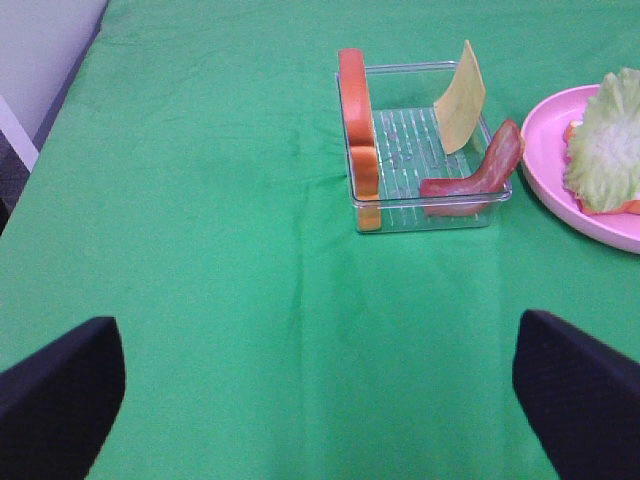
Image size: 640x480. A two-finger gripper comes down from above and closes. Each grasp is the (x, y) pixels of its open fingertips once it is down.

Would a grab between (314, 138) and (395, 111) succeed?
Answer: Yes

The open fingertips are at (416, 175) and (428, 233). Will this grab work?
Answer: Yes

